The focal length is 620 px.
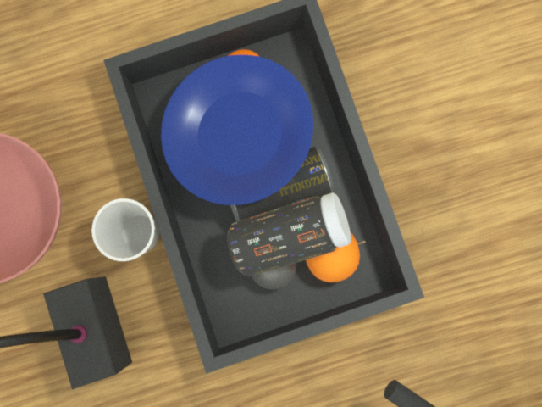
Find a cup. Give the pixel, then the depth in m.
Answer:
(124, 230), 0.778 m

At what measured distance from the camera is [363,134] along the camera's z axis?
0.72 metres

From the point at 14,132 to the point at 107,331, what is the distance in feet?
0.95

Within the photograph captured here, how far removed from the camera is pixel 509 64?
80.0cm

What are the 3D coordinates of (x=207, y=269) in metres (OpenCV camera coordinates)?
(-0.079, 0.082, 0.774)

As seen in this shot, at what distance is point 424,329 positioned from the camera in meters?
0.77

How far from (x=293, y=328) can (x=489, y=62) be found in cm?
42.4

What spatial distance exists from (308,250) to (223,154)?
6.22 inches

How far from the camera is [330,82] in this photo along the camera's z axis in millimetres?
742

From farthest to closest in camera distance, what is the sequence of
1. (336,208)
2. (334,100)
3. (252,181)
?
(334,100), (252,181), (336,208)

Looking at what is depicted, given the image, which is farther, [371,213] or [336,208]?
[371,213]

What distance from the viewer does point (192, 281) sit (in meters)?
0.73

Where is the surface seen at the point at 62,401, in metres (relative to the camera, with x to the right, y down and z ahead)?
(-0.257, 0.244, 0.763)

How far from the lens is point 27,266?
71.1cm

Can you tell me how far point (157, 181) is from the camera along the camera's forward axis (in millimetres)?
722

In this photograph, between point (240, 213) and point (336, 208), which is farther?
point (240, 213)

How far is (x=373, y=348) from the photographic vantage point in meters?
0.77

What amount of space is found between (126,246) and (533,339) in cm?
51.8
